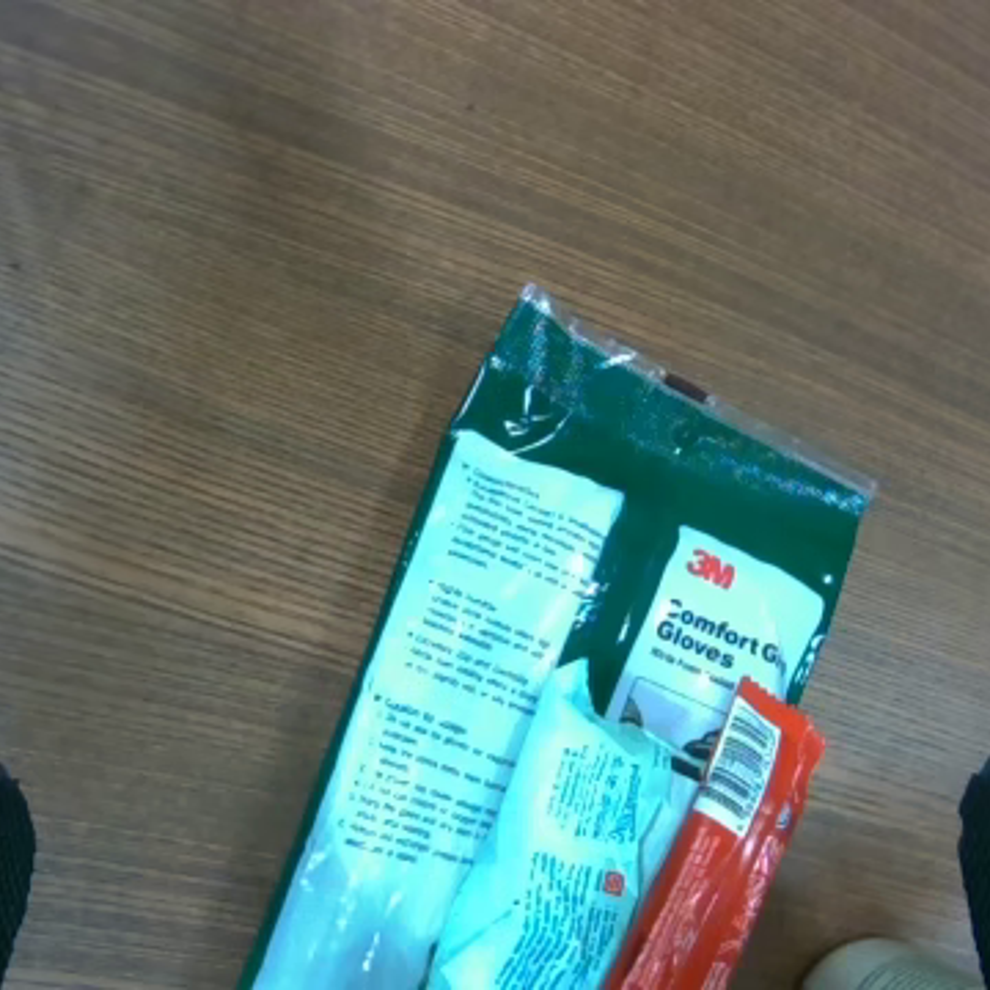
> Ignoring left-right and up-down, how far ahead of the fingers along the gripper's pointing direction is the red tube pack?
a) 8.0 cm
b) 1.9 cm
c) 3.9 cm
d) 0.9 cm
a)
> how do i move the hand so it points straight at the red tube pack, left/right and up/down
a) 5.1 cm to the left; 11.0 cm down
b) 5.1 cm to the left; 11.0 cm up
c) 5.1 cm to the right; 11.0 cm down
d) 5.1 cm to the right; 11.0 cm up
c)
